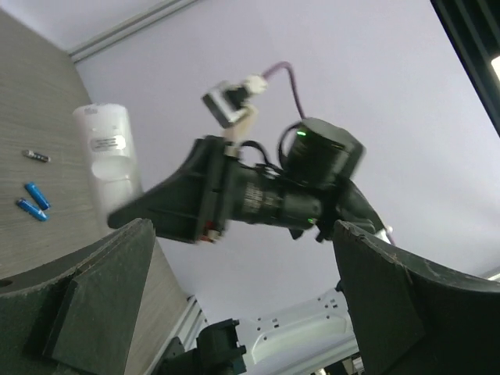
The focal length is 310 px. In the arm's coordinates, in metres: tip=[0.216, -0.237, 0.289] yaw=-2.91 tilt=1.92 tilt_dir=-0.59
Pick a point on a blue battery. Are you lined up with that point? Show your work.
Blue battery: pixel (32, 187)
Spot straight below the gripper: left of the image
Offset right in the image ≈ -0.140 m (measured parallel to the ground, though from here the point appears right of the landing spot)
Offset up in the image ≈ 0.276 m
Image right, in the arm's axes = (cos(yaw), sin(yaw)) = (cos(-2.91), sin(-2.91)) = (-0.973, -0.230)
Image up, in the arm's axes = (-sin(yaw), cos(yaw)) = (0.230, -0.973)
Move = offset right × image right + offset up × image up = -0.140 × (-0.973, -0.230) + 0.276 × (0.230, -0.973) = (0.200, -0.236) m
New position = tip + move = (0.216, -0.237) + (0.200, -0.236) = (0.416, -0.473) m
Length of the move = √(0.200² + (-0.236)²) = 0.309 m
Lined up (within 0.02 m)? 0.309 ≥ 0.02, so no
